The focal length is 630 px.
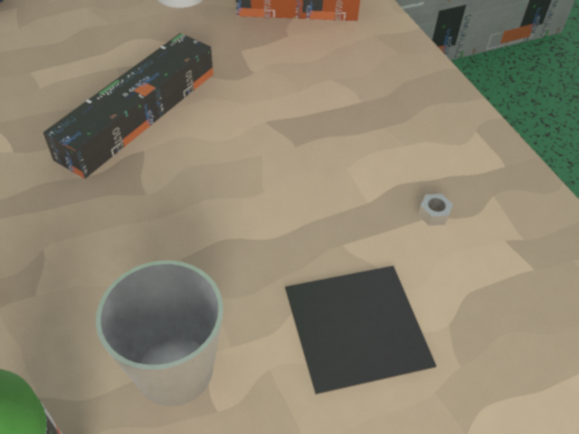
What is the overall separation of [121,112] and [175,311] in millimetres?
226

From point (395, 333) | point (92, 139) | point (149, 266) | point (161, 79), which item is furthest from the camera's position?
point (161, 79)

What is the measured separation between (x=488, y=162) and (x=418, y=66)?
0.520ft

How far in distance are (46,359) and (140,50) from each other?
38.7 cm

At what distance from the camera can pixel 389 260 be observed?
54.0cm

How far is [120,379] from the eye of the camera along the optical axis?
1.526 ft

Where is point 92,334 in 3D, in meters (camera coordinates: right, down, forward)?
(-0.152, 0.091, 0.488)

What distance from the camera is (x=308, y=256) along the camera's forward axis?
21.30 inches

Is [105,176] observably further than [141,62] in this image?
No

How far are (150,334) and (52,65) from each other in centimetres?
37.7

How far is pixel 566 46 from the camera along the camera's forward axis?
2.098 metres

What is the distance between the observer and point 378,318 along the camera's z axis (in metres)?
0.501

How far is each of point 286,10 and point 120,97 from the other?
257 millimetres

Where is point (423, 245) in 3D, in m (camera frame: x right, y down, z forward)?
(0.118, 0.025, 0.552)

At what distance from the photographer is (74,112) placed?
0.593 metres

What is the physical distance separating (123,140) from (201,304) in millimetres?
237

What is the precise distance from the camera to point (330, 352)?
1.578 ft

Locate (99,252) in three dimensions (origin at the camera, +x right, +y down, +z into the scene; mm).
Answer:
(-162, 30, 538)

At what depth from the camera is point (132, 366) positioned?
38.1cm

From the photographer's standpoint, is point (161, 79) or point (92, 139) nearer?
point (92, 139)

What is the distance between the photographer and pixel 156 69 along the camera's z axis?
0.638m

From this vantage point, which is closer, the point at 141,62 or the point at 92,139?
the point at 92,139

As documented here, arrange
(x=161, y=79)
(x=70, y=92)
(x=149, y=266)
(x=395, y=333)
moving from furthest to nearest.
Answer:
(x=70, y=92), (x=161, y=79), (x=395, y=333), (x=149, y=266)
